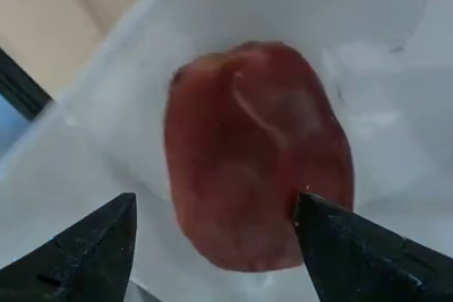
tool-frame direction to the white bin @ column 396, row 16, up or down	up
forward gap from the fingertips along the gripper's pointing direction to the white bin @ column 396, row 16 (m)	0.044
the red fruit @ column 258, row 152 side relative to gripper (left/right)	right
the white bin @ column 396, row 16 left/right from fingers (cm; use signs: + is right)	6.4
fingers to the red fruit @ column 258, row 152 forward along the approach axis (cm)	1.5
